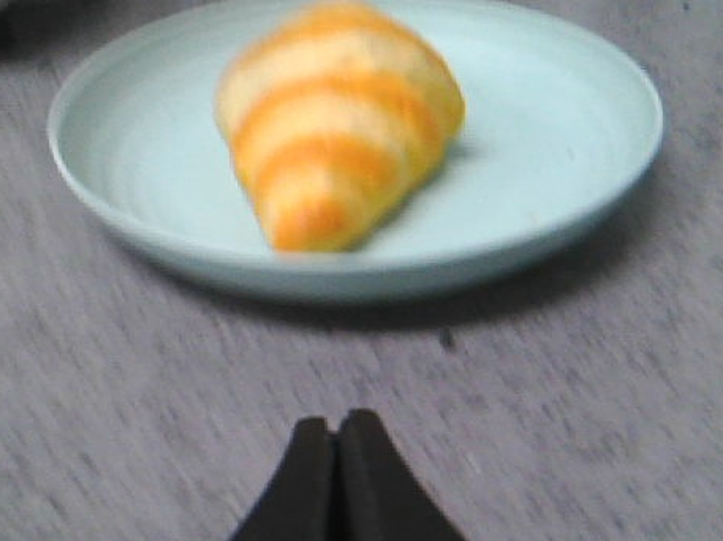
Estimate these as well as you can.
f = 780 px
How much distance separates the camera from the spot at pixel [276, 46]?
0.253 m
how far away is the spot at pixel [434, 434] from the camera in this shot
0.183 m
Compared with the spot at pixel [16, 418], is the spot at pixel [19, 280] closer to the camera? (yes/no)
no
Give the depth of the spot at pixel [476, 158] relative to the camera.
0.282 m
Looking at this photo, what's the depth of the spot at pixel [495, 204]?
0.258 m
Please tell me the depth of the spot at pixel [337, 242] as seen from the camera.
0.227 m
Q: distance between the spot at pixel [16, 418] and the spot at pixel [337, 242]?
0.097 m
